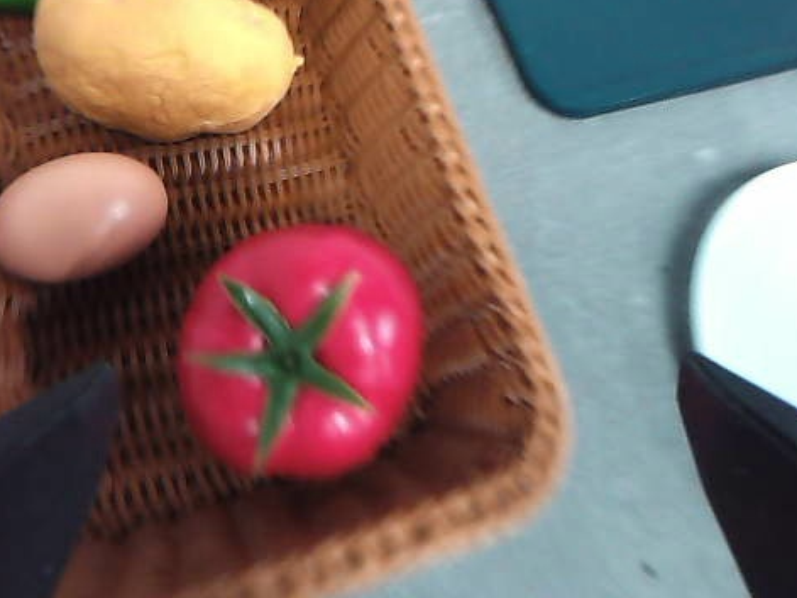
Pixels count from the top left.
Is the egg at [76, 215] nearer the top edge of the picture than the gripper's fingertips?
Yes.

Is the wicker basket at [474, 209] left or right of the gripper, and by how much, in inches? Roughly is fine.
The side-to-side move that centers the gripper on the wicker basket at [474, 209] is 1 in right.

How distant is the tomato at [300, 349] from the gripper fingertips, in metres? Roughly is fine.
The distance separating the tomato at [300, 349] from the fingertips is 0.11 m.

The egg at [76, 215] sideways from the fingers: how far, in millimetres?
The lateral move that lines the hand up with the egg at [76, 215] is 111 mm left.

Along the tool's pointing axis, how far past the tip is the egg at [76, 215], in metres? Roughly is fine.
The axial distance from the jaws to the egg at [76, 215] is 0.14 m.

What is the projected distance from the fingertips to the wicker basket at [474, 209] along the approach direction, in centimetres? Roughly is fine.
The fingertips would draw even with the wicker basket at [474, 209] after a forward move of 15 cm.

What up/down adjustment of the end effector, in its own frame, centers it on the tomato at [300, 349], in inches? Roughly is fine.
The up/down move of the end effector in its own frame that lines it up with the tomato at [300, 349] is 2 in down.

